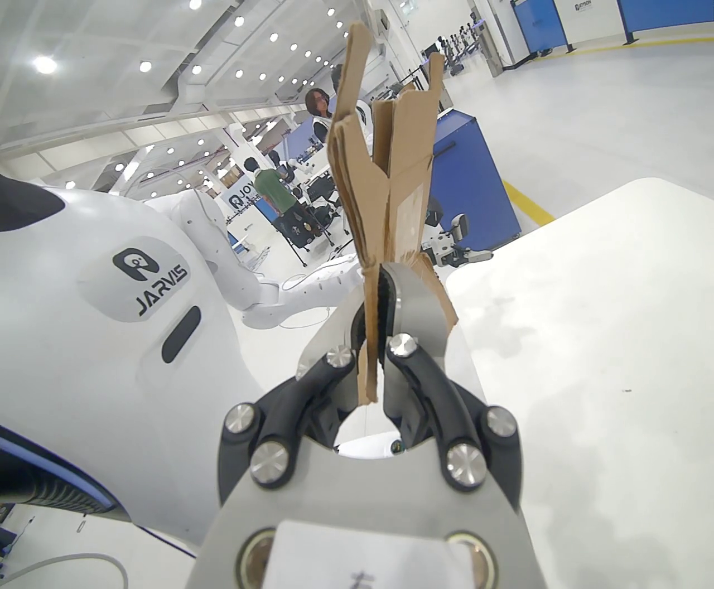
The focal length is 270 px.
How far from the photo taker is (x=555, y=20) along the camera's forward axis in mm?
3891

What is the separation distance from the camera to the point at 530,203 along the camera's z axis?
196.6 cm

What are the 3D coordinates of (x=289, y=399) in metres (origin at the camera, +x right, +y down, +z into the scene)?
(-0.021, 0.032, 0.073)

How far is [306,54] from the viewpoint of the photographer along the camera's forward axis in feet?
18.229

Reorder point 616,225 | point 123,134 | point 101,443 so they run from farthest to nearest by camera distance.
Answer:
point 123,134 → point 616,225 → point 101,443

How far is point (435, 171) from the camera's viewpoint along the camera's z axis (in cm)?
150.5

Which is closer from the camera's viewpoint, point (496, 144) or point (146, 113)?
point (496, 144)

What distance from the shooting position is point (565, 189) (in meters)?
1.853

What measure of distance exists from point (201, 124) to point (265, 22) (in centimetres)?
228.7

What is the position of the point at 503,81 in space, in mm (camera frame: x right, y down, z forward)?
(2571, -3798, 4912)

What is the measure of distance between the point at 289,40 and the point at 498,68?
428.7cm

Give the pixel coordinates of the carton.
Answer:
[386,183]

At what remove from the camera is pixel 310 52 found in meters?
5.551

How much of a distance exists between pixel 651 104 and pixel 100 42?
612.9 centimetres

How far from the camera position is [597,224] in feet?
2.120

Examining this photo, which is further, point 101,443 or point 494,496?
point 101,443

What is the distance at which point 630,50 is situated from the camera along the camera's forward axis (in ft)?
9.670

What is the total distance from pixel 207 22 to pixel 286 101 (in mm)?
2232
